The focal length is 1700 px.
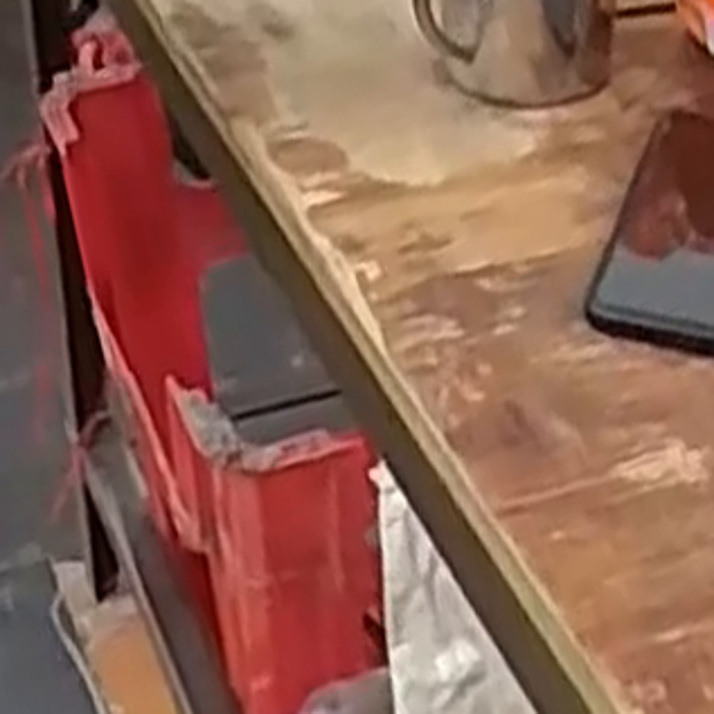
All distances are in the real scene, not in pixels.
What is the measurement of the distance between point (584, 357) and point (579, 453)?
2.17 inches

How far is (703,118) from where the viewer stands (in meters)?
0.741

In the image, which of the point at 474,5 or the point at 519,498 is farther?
the point at 474,5

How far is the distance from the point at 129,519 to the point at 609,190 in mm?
808

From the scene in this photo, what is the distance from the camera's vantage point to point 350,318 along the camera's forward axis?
629 mm

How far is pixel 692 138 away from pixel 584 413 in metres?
0.220

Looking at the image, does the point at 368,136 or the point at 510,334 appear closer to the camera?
the point at 510,334

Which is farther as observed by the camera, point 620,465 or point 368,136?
point 368,136

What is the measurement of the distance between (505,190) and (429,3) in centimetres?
9.8

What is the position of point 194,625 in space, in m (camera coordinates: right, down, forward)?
(-0.124, 0.204, 1.348)

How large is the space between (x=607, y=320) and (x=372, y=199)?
12.0 centimetres

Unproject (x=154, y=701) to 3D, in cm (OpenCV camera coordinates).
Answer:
(-17.1, 29.0, 149.9)

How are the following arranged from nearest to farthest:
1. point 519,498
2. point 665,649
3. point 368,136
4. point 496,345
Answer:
1. point 665,649
2. point 519,498
3. point 496,345
4. point 368,136

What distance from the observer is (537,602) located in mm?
522

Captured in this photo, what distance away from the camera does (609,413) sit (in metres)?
0.580

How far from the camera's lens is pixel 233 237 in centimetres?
132.3

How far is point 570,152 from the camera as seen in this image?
0.715 metres

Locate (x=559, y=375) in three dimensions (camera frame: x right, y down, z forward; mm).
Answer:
(71, 6, 602)

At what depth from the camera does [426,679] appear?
880 mm

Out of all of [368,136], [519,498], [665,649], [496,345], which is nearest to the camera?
[665,649]

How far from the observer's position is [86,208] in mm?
1162

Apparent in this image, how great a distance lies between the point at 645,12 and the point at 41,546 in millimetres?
873

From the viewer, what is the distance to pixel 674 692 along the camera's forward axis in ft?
1.602
